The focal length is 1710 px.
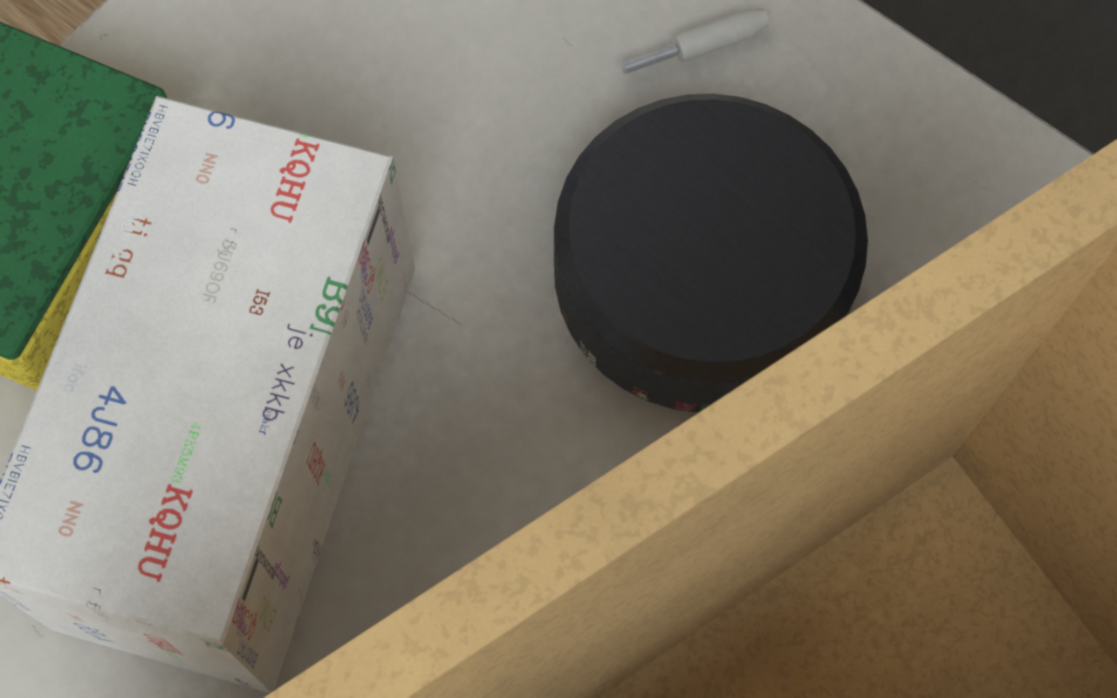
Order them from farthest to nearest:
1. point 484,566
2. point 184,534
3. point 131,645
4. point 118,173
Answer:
point 118,173 → point 131,645 → point 184,534 → point 484,566

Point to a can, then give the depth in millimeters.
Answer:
(704, 246), 458 millimeters

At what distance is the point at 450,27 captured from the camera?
0.521 meters

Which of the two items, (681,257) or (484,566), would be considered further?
(681,257)

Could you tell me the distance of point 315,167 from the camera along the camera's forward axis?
0.423 meters

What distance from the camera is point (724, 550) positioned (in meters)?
0.362

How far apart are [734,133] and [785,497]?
0.149m

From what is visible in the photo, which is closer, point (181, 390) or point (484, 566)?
point (484, 566)

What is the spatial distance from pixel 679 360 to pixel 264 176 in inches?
4.58

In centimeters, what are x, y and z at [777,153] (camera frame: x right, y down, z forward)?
(6.0, -5.3, 46.8)

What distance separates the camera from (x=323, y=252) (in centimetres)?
41.5

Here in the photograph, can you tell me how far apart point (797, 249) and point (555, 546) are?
18.7cm

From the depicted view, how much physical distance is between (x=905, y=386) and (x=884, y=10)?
0.612 meters

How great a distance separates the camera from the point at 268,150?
42.4 centimetres

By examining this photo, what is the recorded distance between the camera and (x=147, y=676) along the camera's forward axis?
0.454m

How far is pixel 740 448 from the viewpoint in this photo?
0.299 m

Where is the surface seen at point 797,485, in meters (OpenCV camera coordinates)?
(0.048, 0.028, 0.346)

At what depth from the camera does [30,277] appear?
45.7 cm
